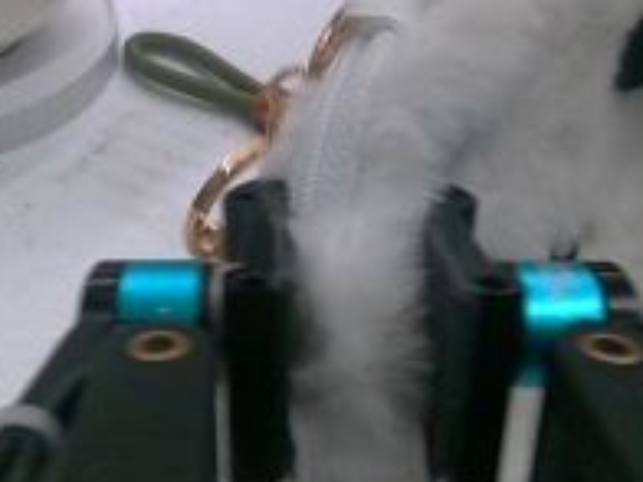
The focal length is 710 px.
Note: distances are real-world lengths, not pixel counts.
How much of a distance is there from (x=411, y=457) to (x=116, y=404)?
4.9cm

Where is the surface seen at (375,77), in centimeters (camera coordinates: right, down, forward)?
(0.8, -2.6, 11.1)

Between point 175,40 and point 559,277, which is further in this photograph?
point 175,40

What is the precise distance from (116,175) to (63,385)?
180 mm

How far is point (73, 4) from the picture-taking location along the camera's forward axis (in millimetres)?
296

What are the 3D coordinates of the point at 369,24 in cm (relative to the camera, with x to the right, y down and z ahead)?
(0.8, -3.6, 11.7)

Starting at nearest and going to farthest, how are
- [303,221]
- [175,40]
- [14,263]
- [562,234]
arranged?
[303,221] → [562,234] → [14,263] → [175,40]

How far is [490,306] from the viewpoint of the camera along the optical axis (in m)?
0.081

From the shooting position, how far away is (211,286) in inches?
3.46

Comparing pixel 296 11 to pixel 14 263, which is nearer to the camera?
pixel 14 263

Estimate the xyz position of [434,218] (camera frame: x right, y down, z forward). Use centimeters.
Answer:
(1.6, -0.3, 10.1)

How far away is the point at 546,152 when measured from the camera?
0.454 feet

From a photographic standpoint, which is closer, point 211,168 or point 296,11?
point 211,168

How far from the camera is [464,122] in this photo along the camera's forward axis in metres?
0.114

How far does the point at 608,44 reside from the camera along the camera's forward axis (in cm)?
14.0

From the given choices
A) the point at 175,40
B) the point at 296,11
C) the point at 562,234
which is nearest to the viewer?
the point at 562,234

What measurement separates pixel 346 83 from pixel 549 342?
0.052 m

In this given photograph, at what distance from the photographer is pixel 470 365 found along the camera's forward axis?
84 mm

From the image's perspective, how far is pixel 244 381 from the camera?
85 mm

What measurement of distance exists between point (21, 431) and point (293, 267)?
42 mm

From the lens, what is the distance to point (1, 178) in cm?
23.1

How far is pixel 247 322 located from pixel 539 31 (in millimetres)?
72

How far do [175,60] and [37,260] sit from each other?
0.122 meters
